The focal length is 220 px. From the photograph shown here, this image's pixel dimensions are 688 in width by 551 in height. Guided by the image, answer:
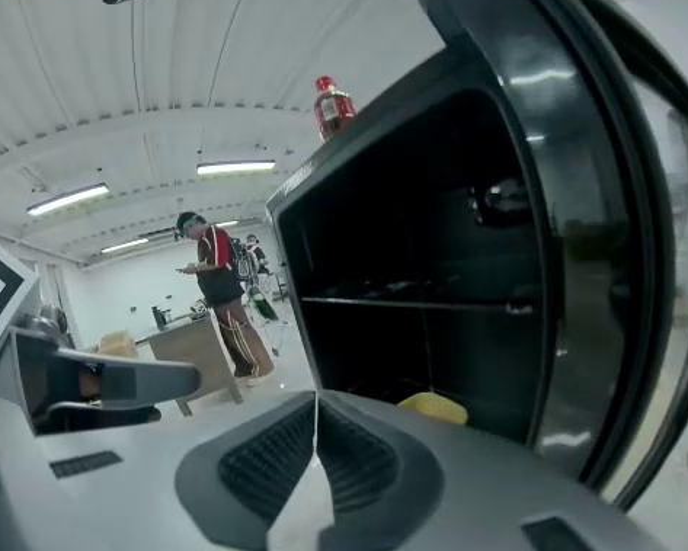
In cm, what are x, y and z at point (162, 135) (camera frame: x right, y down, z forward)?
(-202.8, -165.6, 178.0)

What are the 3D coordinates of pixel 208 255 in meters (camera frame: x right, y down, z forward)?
(-0.982, -0.156, 1.422)

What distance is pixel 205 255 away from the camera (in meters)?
1.438

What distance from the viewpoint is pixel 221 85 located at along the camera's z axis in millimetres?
1542

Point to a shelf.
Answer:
(421, 303)

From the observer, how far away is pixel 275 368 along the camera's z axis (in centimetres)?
187.2

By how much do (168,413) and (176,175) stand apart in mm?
3294

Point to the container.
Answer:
(435, 410)

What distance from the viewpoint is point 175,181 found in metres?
2.809

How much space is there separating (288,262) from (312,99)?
289.6cm

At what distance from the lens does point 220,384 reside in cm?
128.9

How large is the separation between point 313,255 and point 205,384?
1.460 m

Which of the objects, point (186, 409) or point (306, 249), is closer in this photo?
point (306, 249)

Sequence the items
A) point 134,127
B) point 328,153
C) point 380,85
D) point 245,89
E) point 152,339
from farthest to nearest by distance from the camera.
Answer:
point 380,85
point 245,89
point 134,127
point 152,339
point 328,153

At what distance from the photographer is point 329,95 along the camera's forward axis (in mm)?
258

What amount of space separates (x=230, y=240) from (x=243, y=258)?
0.602ft

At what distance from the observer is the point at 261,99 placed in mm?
1979

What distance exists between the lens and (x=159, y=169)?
2.319 metres

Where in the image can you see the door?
(632, 189)

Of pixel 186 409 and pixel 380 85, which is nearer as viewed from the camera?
pixel 186 409
